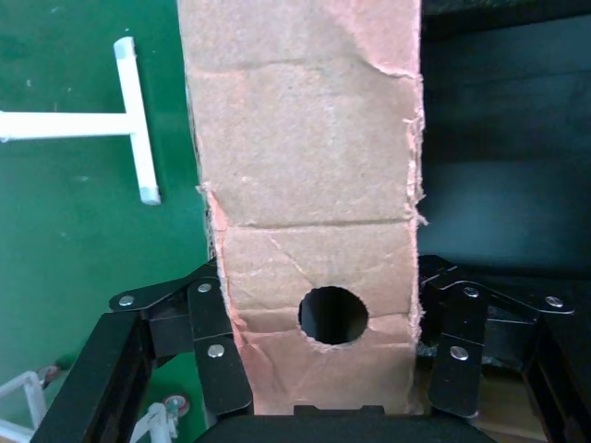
Operator: Check whether the distance from the camera to pixel [313, 185] exceeds 20 centimeters. Write 1 for yes and 0 for no.
Robot: 0
Operator: Is pixel [488, 198] nearer to the camera than pixel [235, 211], or the other way round?
Robot: Pixel [235, 211].
Operator: camera to pixel [271, 195] distance pls
Robot: 10.6 centimeters.
Operator: Say whether pixel [278, 189] sits closer to the lens than pixel [484, 185] does. Write 1 for yes and 0 for no.
Robot: 1
